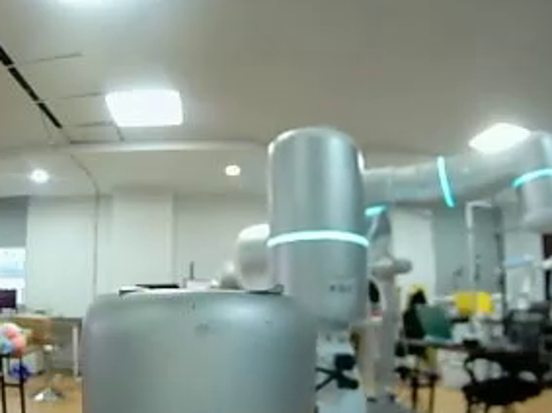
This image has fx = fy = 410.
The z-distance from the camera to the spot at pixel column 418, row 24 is 7.9 feet.
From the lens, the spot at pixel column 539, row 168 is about 2.2 feet away.
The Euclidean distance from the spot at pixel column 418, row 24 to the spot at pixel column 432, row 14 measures 0.5 feet.
